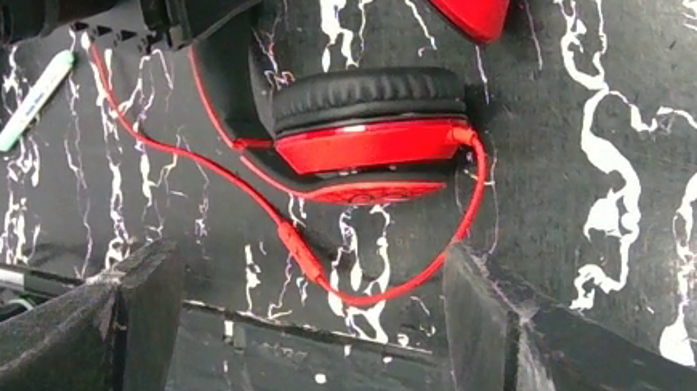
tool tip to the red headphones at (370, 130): 14.5 cm.
